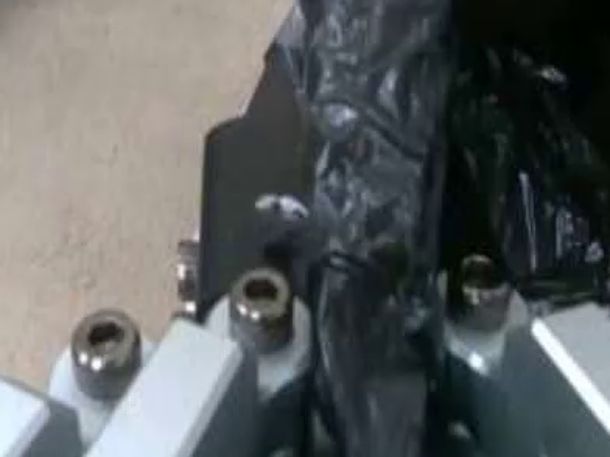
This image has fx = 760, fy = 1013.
Question: In the actual world, the point at (140, 42) is how far from the point at (52, 150)? I need it in m. A rough figure will do. Use a full sentence.
Answer: The 3D distance between the point at (140, 42) and the point at (52, 150) comes to 0.09 metres.

Question: What's the depth to the point at (140, 42)? I need it in m. A rough figure will do. Use a full sentence.
Answer: In this image, the depth of the point at (140, 42) is roughly 0.56 metres.

Question: quick q: the point at (184, 0) under 1.4 metres from the cam? Yes or no?
Answer: yes

Question: Please report the distance between the lens and the point at (63, 237). I need it in m. A rough figure will do. Use a full sentence.
Answer: By my estimate, the point at (63, 237) is 0.50 metres from the camera.

Question: So how far is the point at (184, 0) from the point at (63, 237)? I need it in m. A rough figure will do. Use a full sentence.
Answer: As the crow flies, the point at (184, 0) to the point at (63, 237) is 0.17 metres.

Question: Report the depth value at the point at (52, 150). I need it in m. A rough figure will do. Use a full sentence.
Answer: The estimated depth of the point at (52, 150) from the camera is 0.53 metres.

Question: How far into the scene is the point at (59, 55), counting from the camera? I need it in m. A rough figure will do. Use a full sentence.
Answer: The camera is separated from the point at (59, 55) by 0.56 metres.

